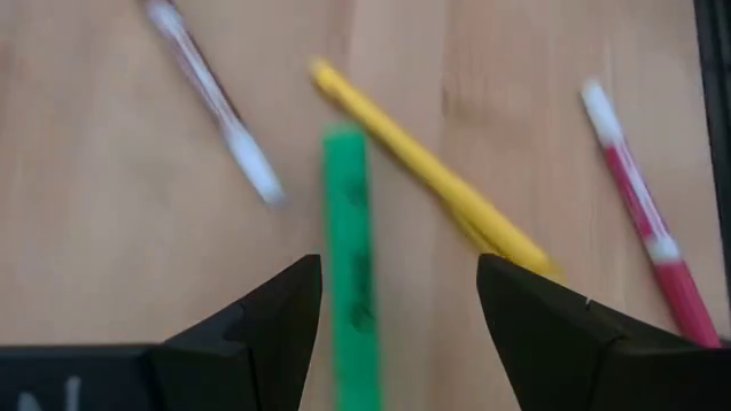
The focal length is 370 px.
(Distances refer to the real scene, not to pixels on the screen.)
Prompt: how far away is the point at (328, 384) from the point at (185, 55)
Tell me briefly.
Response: ~0.144m

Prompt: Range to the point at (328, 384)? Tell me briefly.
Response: Roughly 0.141m.

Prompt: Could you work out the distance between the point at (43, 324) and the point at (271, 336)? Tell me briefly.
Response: Looks like 0.115m.

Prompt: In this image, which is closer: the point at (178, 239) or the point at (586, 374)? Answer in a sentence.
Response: The point at (586, 374) is the nearer one.

